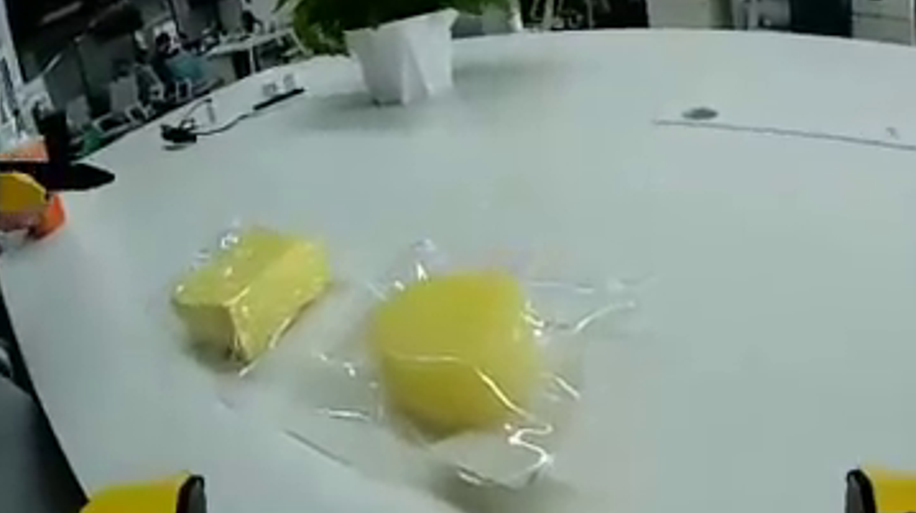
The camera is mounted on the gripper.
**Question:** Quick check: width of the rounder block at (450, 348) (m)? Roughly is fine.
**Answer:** Around 0.08 m across.

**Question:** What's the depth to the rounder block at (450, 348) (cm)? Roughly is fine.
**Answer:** Estimated at 23 cm.

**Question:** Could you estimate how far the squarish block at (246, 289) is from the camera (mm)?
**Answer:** Somewhere near 304 mm.

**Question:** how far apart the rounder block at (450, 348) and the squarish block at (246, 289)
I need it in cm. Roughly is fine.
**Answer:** ~16 cm

